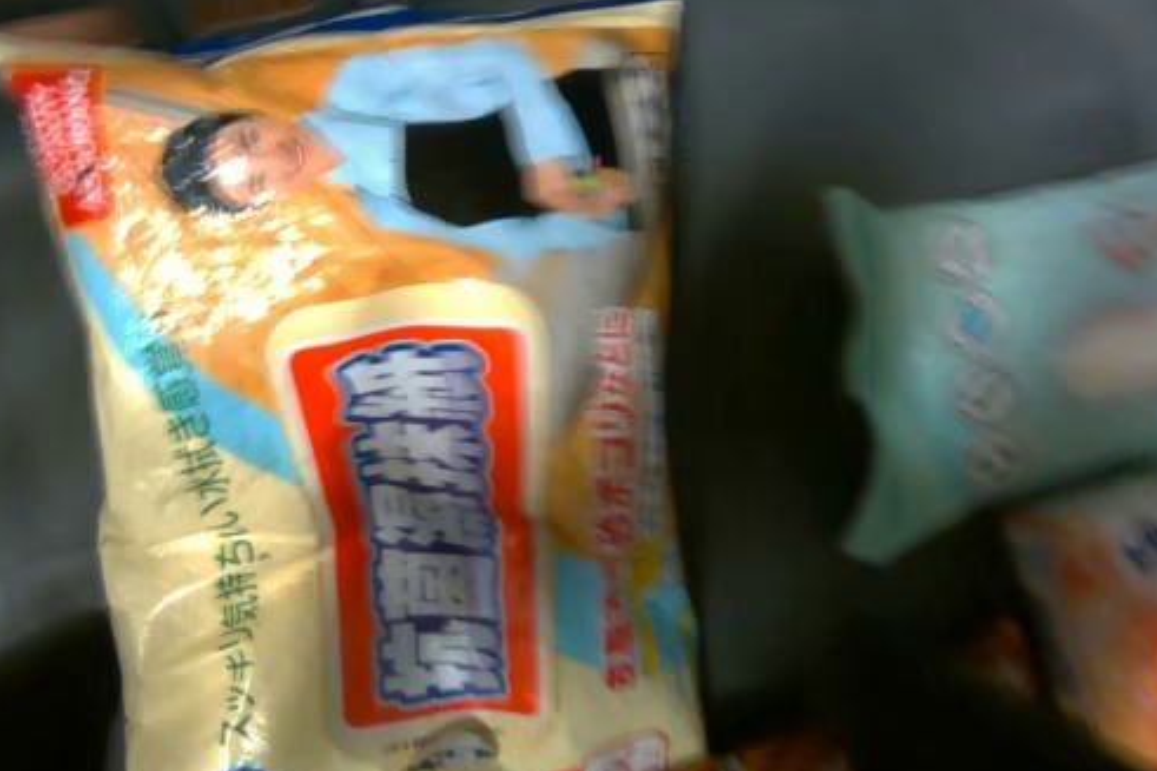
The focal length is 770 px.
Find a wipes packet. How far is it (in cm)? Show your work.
Position in the image: (1033, 359)
Edge pixels: (1015, 192), (1046, 485)
Span in pixels = √((1046 - 1015)² + (485 - 192)²) = 295 px
Actual span ≈ 6.5 cm
Depth = focal length × actual span / span in pixels = 770 × 6.5 / 295 = 17.0 cm
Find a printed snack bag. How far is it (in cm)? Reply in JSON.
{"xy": [1115, 545], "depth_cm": 16.8}
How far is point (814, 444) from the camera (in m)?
0.18
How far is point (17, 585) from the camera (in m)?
0.17
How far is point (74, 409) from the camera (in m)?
0.17
